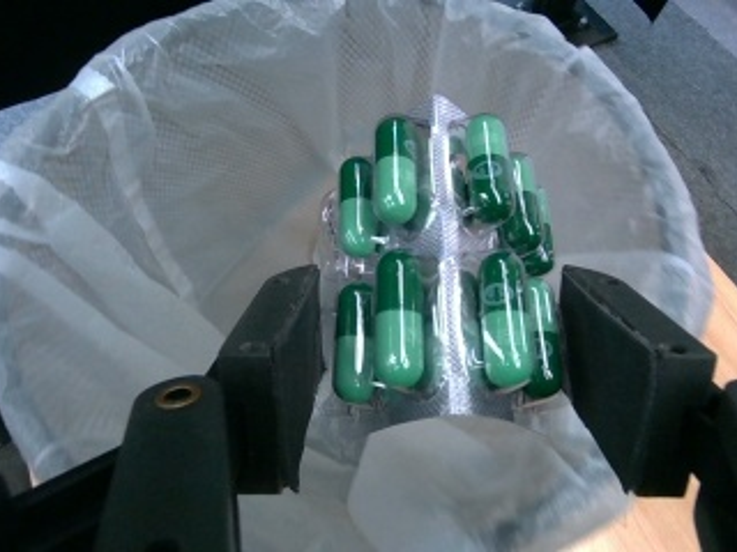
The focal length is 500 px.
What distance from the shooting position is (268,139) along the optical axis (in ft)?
0.904

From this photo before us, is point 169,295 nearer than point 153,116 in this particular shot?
No

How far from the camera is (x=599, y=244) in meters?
0.185

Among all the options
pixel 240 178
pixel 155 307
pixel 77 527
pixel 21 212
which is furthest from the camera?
pixel 240 178

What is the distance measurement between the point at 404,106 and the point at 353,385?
0.677ft

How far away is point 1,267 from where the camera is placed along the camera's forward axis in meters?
0.163

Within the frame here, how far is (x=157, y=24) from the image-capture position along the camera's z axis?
8.21 inches

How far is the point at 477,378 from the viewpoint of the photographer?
0.083 metres

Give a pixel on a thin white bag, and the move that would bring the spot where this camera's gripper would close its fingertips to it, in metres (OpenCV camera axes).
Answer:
[137, 196], offset (-0.119, -0.042, 0.120)

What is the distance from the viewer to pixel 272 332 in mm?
76

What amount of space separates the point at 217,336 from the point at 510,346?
0.786 ft

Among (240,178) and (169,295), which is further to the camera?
(240,178)

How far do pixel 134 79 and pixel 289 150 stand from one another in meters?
0.096

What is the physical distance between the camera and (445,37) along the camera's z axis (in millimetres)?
221

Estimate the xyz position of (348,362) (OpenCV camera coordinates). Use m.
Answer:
(-0.003, 0.015, 0.089)

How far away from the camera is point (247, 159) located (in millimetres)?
279

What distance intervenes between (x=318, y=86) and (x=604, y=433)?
220mm

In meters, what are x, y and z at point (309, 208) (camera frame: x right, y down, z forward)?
(-0.039, -0.046, 0.341)
